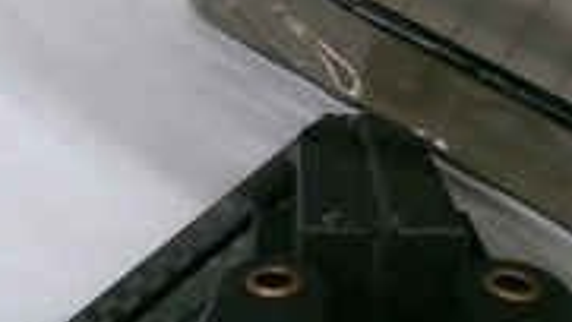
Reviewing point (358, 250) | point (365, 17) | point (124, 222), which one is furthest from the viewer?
point (124, 222)

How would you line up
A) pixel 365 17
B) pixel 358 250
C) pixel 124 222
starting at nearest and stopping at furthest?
1. pixel 358 250
2. pixel 365 17
3. pixel 124 222

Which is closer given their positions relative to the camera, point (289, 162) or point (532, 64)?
point (289, 162)

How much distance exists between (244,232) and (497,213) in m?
0.044

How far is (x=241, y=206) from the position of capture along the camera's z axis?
3.76 inches

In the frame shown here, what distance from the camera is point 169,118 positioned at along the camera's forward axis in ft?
0.400

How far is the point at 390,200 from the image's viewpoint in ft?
0.251

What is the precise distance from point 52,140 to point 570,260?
0.292 ft

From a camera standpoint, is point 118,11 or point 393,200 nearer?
point 393,200

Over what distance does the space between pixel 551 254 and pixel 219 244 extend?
5.2cm

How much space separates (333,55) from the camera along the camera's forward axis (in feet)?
0.355

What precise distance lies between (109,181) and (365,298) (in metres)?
0.060

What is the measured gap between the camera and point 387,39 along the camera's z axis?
0.307 feet

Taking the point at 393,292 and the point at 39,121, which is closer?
the point at 393,292

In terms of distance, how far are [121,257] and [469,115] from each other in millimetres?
59

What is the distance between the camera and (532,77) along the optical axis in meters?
0.119

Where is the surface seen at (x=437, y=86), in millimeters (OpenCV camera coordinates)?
(21, -11, 96)

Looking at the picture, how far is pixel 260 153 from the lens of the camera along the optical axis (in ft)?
0.388

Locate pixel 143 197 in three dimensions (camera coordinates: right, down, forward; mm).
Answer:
(-24, 6, 116)

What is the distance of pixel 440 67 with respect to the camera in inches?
3.59

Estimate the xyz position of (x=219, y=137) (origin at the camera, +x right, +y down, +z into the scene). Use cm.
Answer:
(-1.1, -0.4, 12.0)

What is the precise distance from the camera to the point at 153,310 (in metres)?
0.094

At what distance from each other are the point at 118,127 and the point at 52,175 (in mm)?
14
